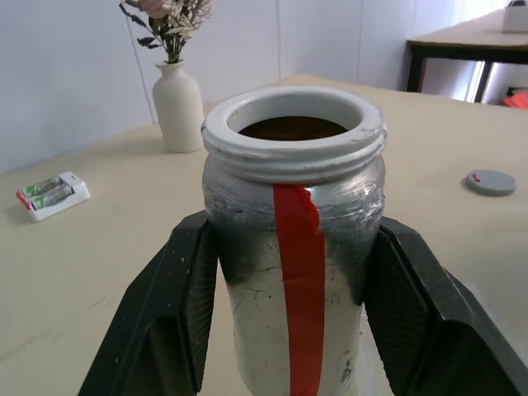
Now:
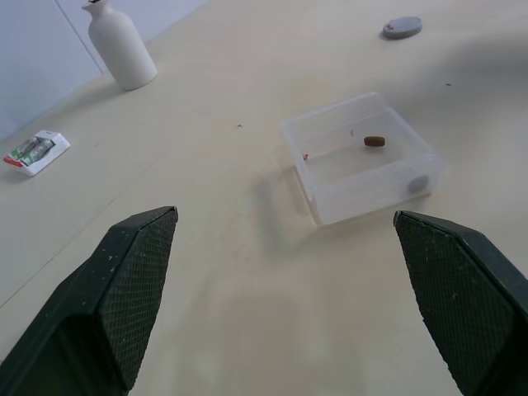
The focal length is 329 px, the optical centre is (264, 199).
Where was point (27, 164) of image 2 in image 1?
[36, 208]
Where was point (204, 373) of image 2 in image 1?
out of view
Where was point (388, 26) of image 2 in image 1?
[473, 176]
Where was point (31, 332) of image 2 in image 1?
on the gripper
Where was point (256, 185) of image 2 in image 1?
hidden
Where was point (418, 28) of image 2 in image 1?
[510, 190]
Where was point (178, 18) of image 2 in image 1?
[245, 90]
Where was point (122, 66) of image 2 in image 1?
[174, 128]
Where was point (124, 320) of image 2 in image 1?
on the gripper
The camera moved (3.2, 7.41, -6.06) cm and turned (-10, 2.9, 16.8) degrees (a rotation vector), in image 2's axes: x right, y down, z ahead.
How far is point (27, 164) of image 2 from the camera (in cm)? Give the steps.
In image 1: (36, 208)
Lens distortion: small
With the camera's turn undone = (36, 208) rotated by (10, -2.9, -16.8) degrees = (17, 221)
Disparity in y = 221 - 164 = 57 px
Pixels from centre = 221 - 199 = 22 px
Depth = (focal length * move down - pixels from centre * move ahead) / disparity = (329 * 7.41 - 22 * (-6.06)) / 57 = (2437.89 - (-133.32)) / 57 = 2571.21 / 57 = 45.1 cm
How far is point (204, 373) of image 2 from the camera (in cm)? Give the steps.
In image 1: out of view, so can't triangulate
Estimated depth ≈ 18.3 cm
